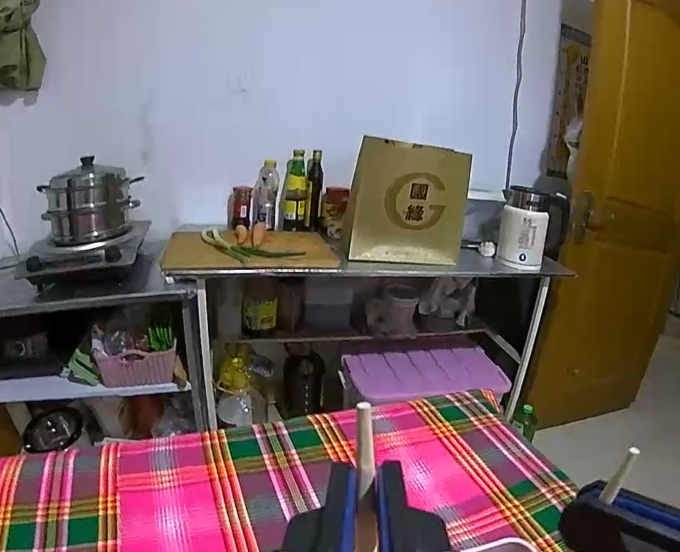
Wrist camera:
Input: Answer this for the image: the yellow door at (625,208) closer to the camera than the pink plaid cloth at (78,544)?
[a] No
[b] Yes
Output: [a]
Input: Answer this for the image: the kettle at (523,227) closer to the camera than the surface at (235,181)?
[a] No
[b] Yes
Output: [b]
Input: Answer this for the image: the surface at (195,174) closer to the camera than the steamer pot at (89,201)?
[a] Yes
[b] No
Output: [b]
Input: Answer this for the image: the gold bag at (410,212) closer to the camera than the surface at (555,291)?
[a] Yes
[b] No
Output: [a]
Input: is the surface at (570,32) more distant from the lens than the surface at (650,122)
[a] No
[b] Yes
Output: [b]
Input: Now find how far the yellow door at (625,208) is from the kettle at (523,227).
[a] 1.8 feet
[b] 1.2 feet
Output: [a]
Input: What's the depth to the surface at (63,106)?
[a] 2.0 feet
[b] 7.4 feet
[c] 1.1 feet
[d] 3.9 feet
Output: [d]
